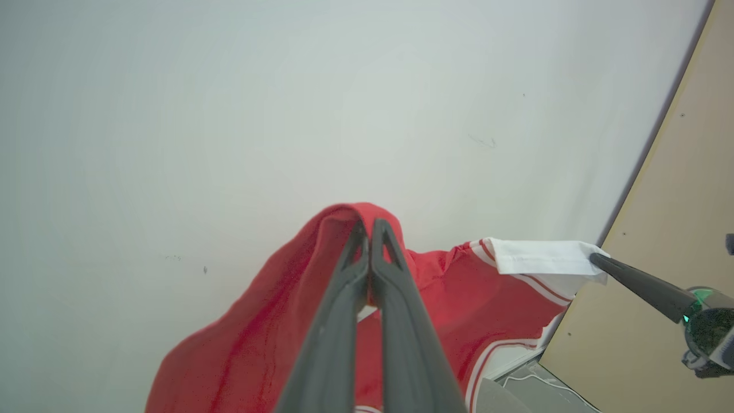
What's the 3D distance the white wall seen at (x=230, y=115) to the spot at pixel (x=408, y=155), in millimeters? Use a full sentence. The Euclidean distance from the white wall seen at (x=230, y=115) to the spot at pixel (x=408, y=155) measures 214 millimeters.
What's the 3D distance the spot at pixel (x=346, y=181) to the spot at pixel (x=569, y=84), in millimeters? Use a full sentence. The Euclidean distance from the spot at pixel (x=346, y=181) to the spot at pixel (x=569, y=84) measures 455 millimeters.
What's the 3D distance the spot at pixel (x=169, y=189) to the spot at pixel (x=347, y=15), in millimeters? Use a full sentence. The Euclidean distance from the spot at pixel (x=169, y=189) to the spot at pixel (x=347, y=15) measures 231 millimeters.
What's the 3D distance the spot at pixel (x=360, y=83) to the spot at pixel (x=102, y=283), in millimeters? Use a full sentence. The Euclidean distance from the spot at pixel (x=360, y=83) to the spot at pixel (x=102, y=283) measures 312 millimeters.
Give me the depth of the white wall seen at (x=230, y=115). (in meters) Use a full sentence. The distance between the lens and the white wall seen at (x=230, y=115) is 0.251 meters.
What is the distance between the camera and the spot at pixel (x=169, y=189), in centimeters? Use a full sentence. The estimated depth of the spot at pixel (x=169, y=189) from the camera is 24.8 centimeters.
